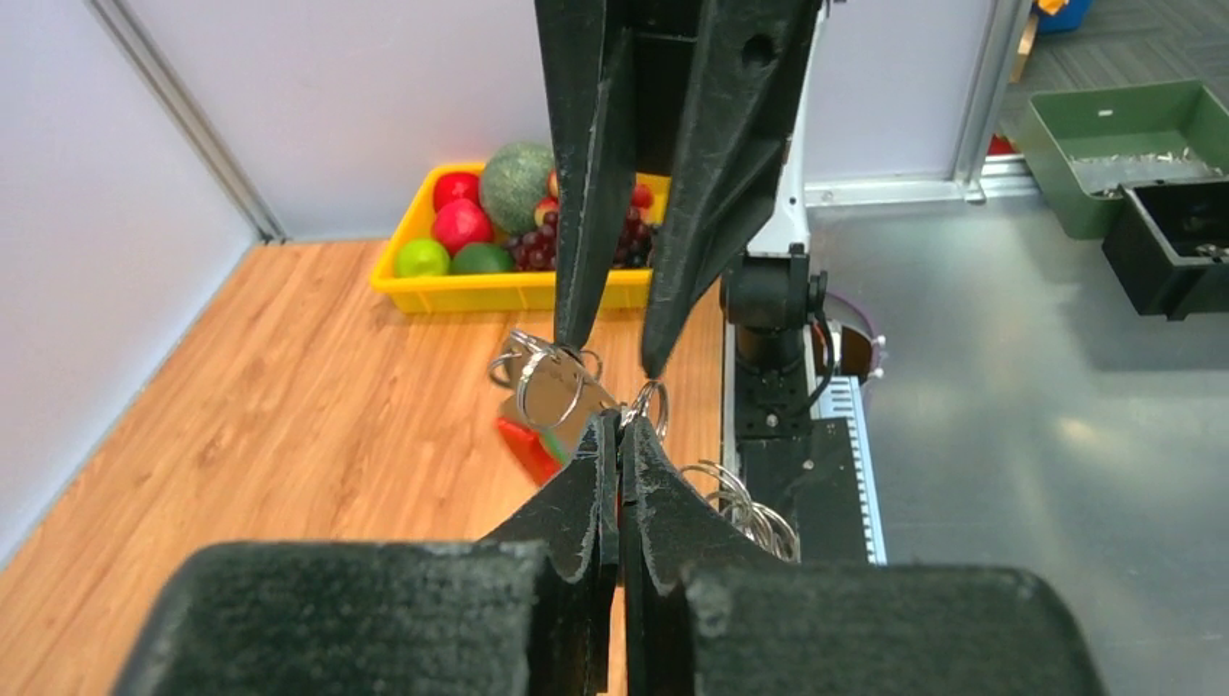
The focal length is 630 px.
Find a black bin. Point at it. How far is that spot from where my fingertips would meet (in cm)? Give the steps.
Where the fingertips would meet: pixel (619, 427), depth: about 14.9 cm
Black bin: pixel (1171, 282), depth: about 56.5 cm
Forward = object depth - fingertip depth = 56.5 - 14.9 = 41.6 cm
Right of the fingertips: about 49.9 cm
Down from the fingertips: about -8.3 cm
Distance = sqrt(forward^2 + right^2 + down^2) = sqrt(41.6^2 + 49.9^2 + (-8.3)^2) = 65.5 cm
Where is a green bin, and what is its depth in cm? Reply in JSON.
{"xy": [1128, 123], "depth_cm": 77.0}
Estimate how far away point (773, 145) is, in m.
0.179
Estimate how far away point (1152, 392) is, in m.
0.552
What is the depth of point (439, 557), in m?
0.033
